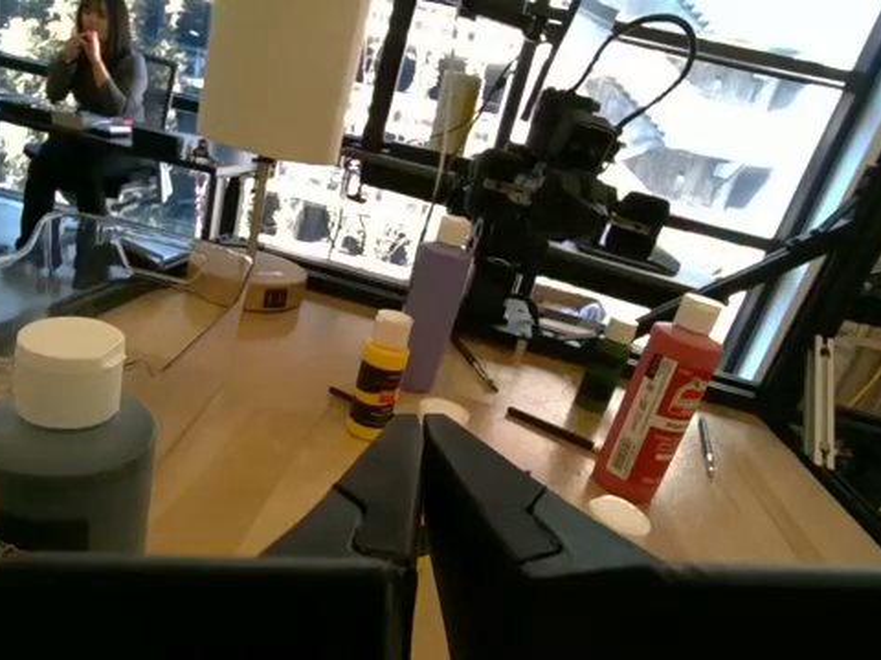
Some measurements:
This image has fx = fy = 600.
- Can you tell me whether the white cap seen at (68, 354) or the lilac bottle is smaller in real life?
[a] the lilac bottle
[b] the white cap
- [b] the white cap
- To get to the lilac bottle, must the white cap seen at (68, 354) move right or left in the picture?
[a] left
[b] right
- [b] right
- If the white cap seen at (68, 354) were pushed to the lilac bottle, would it move closer to the viewer or farther from the viewer?
[a] farther
[b] closer
- [a] farther
